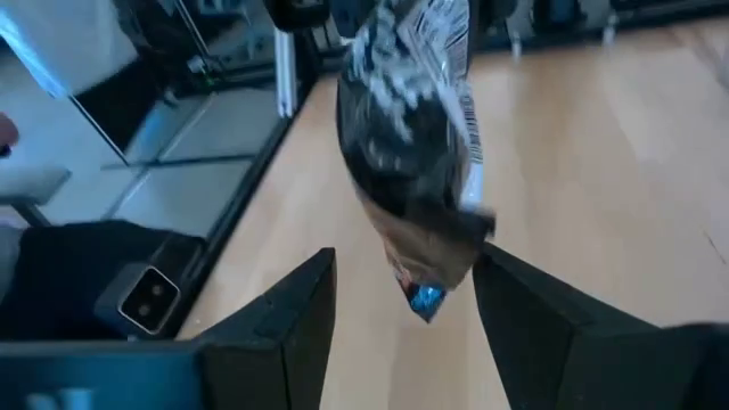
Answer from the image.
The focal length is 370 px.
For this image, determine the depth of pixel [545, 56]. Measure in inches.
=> 18.6 in
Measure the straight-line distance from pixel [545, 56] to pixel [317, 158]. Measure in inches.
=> 12.7 in
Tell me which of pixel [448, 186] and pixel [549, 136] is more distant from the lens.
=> pixel [549, 136]
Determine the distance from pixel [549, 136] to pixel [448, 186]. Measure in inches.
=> 13.4 in
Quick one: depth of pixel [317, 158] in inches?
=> 17.1 in
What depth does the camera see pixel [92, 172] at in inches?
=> 84.9 in
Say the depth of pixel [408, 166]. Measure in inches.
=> 3.0 in
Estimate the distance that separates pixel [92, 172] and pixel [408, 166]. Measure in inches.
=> 103.6 in
